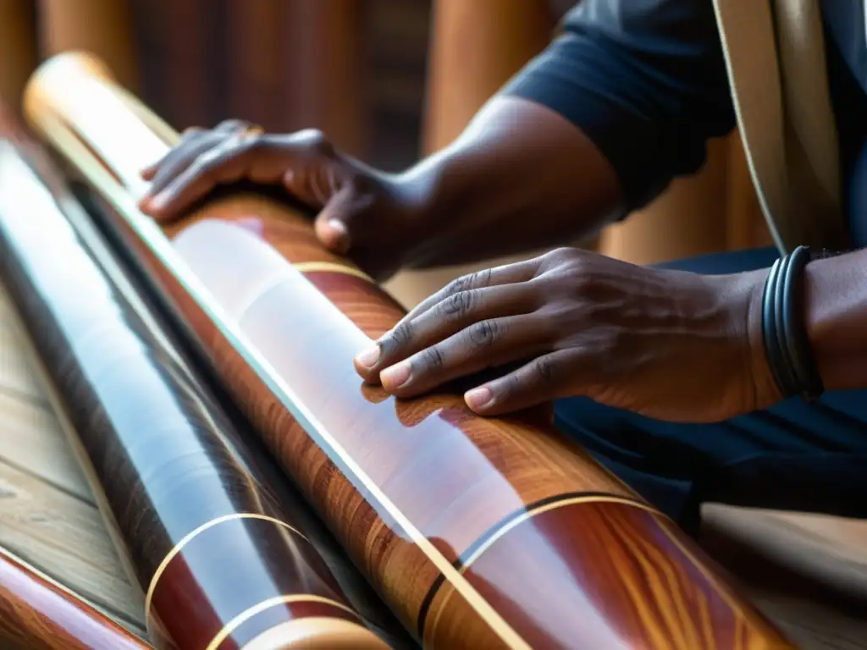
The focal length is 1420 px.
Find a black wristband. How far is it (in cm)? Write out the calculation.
Position in the image: (790, 327)
Opposite edges: (783, 256), (795, 393)
Apparent size = √((795 - 783)² + (393 - 256)²) = 138 px
Physical size ≈ 6.5 cm
Distance = focal length × physical size / apparent size = 1420 × 6.5 / 138 = 66.9 cm
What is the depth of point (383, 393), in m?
0.653
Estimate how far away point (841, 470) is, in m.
0.790
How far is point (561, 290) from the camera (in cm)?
67.4
